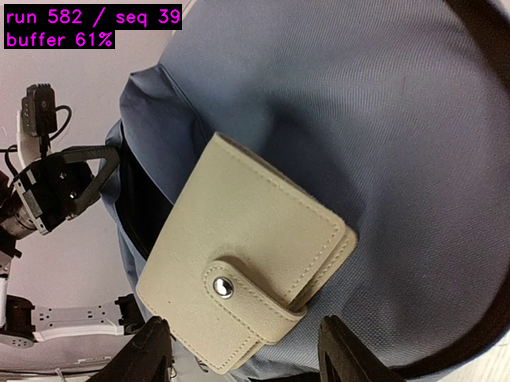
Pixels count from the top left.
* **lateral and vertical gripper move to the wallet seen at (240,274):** Left by 6mm, then up by 8mm.
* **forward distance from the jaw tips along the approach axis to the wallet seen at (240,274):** 22mm.
